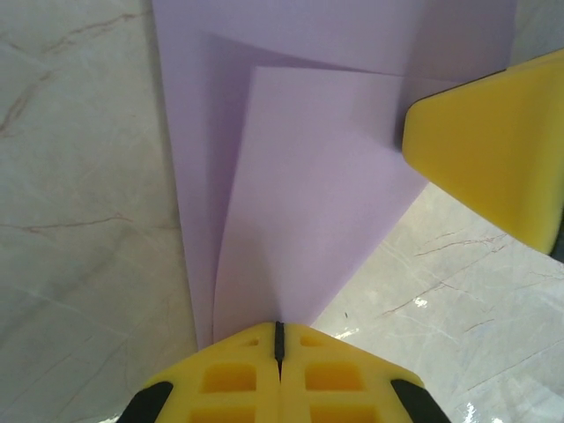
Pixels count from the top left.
**Question:** Is pixel (x=159, y=322) at less than 5 centimetres from the camera? (Y/N)
**Answer:** N

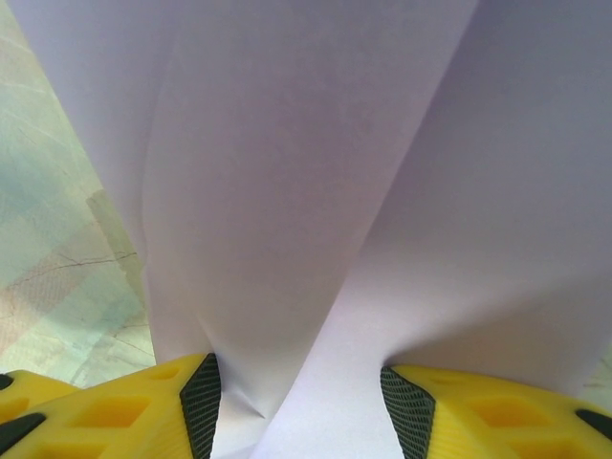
**Question:** Is pixel (x=88, y=217) at less than 10 centimetres from the camera? (Y/N)
**Answer:** Y

